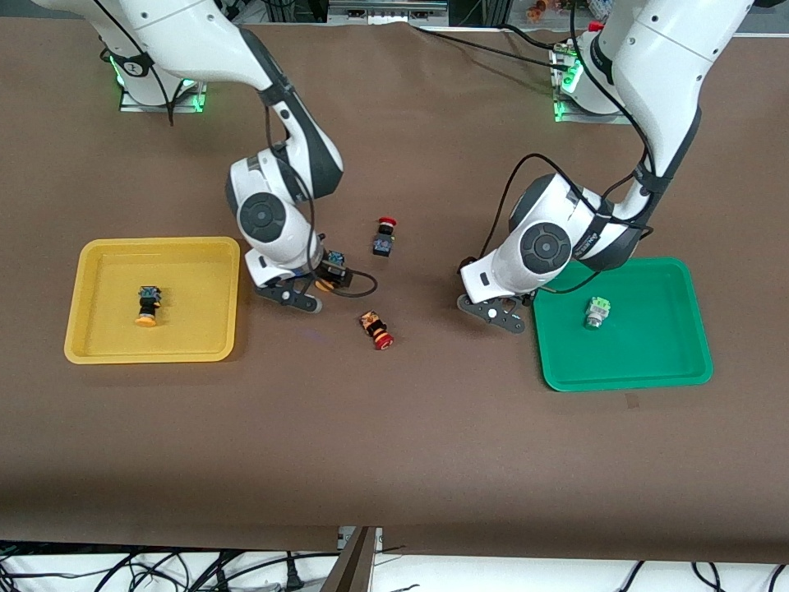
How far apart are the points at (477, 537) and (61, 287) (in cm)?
96.0
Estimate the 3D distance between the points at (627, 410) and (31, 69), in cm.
154.4
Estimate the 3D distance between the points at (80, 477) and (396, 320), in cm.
66.4
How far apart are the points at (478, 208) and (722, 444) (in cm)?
65.8
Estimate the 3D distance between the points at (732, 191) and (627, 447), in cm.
62.8
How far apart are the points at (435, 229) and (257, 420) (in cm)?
53.7
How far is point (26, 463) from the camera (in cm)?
100.2
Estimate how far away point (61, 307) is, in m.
1.093
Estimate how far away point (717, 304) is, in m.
1.104
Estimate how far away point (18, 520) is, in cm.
96.9
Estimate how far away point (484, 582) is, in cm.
94.1
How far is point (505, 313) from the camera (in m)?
0.889
